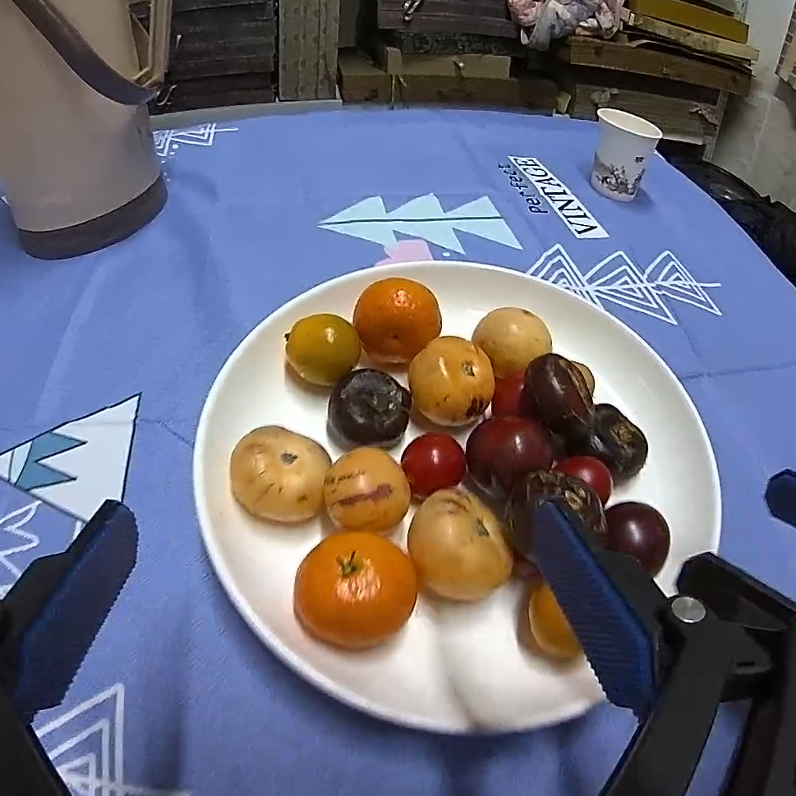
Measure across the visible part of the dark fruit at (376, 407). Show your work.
True span ≈ 4.0 cm
Opposite edges: (328, 407), (410, 407)
Span in pixels = 410 − 328 = 82 px
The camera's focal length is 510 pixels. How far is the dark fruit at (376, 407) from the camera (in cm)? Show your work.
Distance from the camera = focal length × true span / span in pixels = 510 × 4.0 / 82 = 24.9 cm
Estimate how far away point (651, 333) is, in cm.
31.3
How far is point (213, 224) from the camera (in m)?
0.417
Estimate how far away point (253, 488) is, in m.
0.201
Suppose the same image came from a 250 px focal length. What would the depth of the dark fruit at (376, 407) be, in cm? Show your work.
Distance from the camera = focal length × true span / span in pixels = 250 × 4.0 / 82 = 12.2 cm
